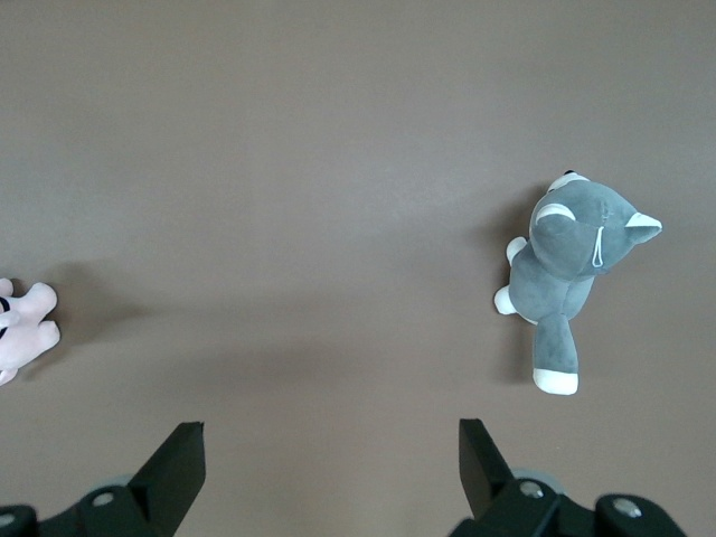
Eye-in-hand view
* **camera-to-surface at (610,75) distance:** 608 millimeters
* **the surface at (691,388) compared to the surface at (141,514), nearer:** the surface at (141,514)
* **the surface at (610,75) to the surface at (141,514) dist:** 730 millimeters
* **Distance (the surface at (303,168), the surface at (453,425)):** 436 millimeters
